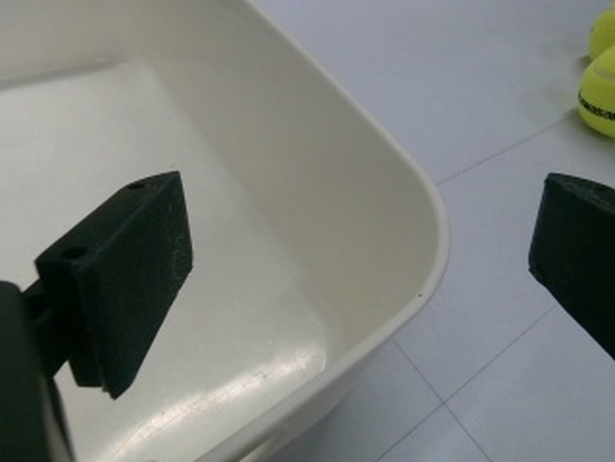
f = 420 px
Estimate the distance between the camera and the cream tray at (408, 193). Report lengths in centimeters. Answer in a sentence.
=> Relative to the camera, the cream tray at (408, 193) sits at a depth of 11.6 cm.
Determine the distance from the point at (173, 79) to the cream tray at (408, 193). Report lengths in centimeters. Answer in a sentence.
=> From the point at (173, 79) to the cream tray at (408, 193) it is 19.4 cm.
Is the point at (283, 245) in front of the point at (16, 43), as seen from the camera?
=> Yes.
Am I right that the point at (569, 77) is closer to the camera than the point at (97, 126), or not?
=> No.
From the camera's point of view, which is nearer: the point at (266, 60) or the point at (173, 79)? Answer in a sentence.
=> Looking at the point at (266, 60) and the point at (173, 79), the camera sits closer to the point at (266, 60).
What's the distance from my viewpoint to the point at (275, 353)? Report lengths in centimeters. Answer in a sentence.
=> The z-distance from the camera to the point at (275, 353) is 17.5 cm.
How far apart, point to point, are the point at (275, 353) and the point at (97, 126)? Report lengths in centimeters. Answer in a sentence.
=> The point at (97, 126) lies at a distance from the point at (275, 353) of about 16.9 cm.
